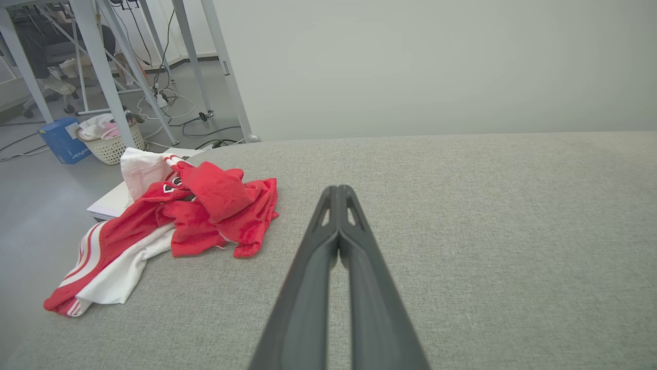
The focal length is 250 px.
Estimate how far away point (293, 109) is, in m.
0.68
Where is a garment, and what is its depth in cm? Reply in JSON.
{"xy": [213, 207], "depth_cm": 22.0}
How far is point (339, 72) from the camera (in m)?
0.60
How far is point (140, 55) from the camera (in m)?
2.25
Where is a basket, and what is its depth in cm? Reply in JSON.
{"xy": [108, 149], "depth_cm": 111.6}
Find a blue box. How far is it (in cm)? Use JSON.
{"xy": [69, 149], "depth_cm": 118.9}
